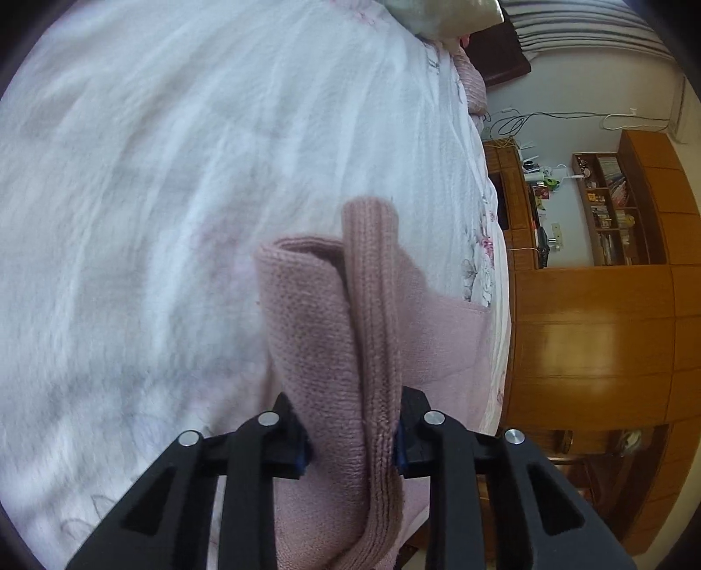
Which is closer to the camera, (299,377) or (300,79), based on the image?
(299,377)

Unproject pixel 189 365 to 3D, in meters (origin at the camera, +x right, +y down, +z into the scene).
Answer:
(-0.068, 0.029, 0.097)

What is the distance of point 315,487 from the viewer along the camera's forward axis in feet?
0.27

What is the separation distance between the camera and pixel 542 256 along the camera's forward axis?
5.196 feet

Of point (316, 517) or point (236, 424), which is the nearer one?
point (316, 517)

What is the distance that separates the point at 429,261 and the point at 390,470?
232mm

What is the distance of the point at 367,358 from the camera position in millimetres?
82

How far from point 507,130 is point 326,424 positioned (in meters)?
2.52

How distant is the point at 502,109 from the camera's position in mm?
1452

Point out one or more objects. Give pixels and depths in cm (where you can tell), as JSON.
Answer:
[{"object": "ribbed band", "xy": [372, 307]}, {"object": "pink knitted garment", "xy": [333, 333], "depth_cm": 7.8}, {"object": "white fluffy bedspread", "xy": [175, 175], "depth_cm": 8.8}]

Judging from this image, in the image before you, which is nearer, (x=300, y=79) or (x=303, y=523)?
(x=303, y=523)

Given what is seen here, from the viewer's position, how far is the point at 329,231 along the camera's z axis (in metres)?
0.17

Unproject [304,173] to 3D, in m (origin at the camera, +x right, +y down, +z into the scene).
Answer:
(-0.027, -0.074, 0.148)

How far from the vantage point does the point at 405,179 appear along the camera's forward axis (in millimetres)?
240

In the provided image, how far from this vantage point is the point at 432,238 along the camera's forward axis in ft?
0.93

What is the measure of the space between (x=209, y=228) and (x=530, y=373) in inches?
77.38

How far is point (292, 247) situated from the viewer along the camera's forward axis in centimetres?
8.1

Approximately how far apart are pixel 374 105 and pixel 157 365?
0.26m
